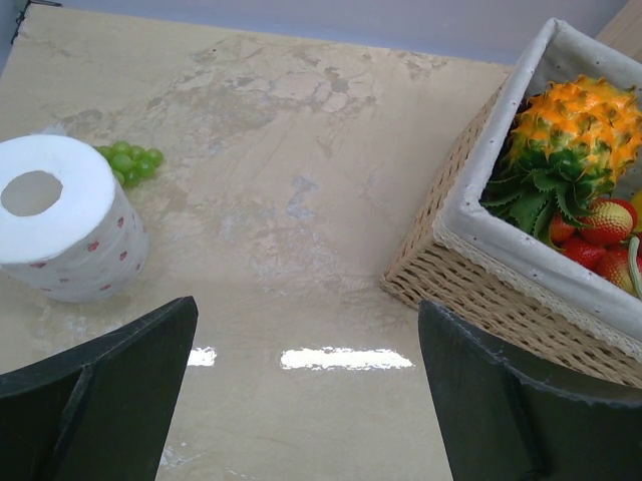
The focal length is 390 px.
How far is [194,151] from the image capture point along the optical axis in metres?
0.451

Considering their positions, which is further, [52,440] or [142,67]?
[142,67]

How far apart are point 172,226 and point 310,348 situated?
0.629 feet

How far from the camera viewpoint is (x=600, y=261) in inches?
13.36

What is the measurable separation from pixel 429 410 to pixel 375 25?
0.509 metres

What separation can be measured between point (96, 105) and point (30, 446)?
0.489 m

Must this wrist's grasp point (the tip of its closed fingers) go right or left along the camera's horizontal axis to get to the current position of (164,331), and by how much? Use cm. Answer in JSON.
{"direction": "left", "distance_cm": 4.1}

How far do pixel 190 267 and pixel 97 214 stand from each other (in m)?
0.124

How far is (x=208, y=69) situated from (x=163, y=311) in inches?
18.27

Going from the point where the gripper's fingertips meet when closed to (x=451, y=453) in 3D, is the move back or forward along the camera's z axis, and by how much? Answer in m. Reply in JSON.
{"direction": "back", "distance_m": 0.039}

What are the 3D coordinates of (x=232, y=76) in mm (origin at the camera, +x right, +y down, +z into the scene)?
(-123, -217, 504)

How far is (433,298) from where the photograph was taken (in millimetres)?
380

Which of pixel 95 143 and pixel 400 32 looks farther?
pixel 400 32

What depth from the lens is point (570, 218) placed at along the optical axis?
0.290m

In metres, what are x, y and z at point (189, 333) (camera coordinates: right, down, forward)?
(-0.050, 0.032, 0.140)

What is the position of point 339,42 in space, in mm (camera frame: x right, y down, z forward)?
(18, -291, 562)

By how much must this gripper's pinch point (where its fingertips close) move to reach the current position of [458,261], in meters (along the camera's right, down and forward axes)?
(0.114, -0.010, 0.165)

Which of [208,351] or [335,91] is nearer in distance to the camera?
[208,351]

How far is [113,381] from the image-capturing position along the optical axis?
8.9 centimetres

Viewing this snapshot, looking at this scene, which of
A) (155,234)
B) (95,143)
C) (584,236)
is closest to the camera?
(584,236)

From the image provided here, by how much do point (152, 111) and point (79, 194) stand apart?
0.704 ft

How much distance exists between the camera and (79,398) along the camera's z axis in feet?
0.252

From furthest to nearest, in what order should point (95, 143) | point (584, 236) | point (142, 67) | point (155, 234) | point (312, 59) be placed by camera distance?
point (312, 59)
point (142, 67)
point (95, 143)
point (155, 234)
point (584, 236)

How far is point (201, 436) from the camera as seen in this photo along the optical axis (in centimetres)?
33.9

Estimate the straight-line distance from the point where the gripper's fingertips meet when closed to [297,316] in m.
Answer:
0.253

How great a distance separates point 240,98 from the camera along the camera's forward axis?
0.492 meters

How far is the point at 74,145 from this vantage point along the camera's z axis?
30.2cm
